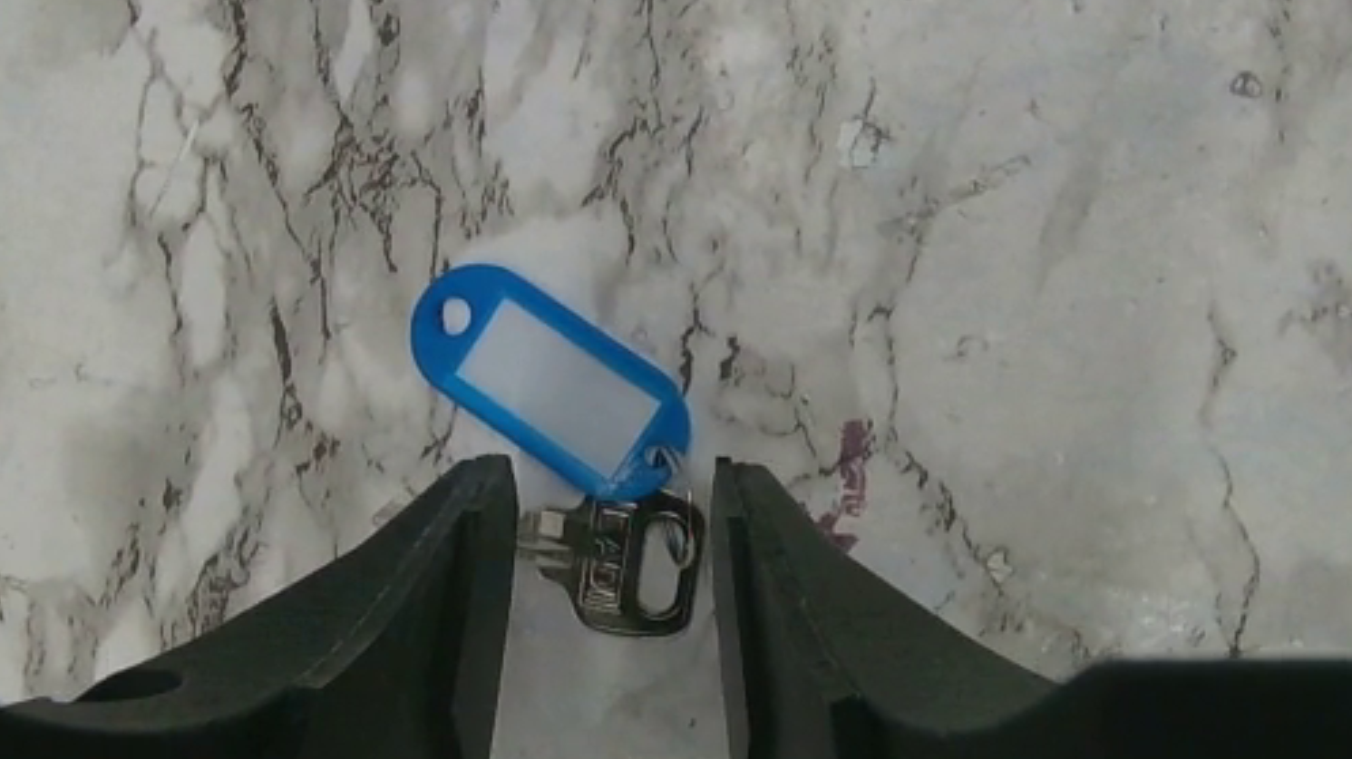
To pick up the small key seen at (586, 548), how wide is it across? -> approximately 2.6 cm
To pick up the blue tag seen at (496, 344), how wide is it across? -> approximately 2.2 cm
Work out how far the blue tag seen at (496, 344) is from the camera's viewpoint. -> approximately 16.9 cm
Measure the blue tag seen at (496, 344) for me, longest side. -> approximately 4.8 cm
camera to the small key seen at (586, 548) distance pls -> approximately 16.8 cm
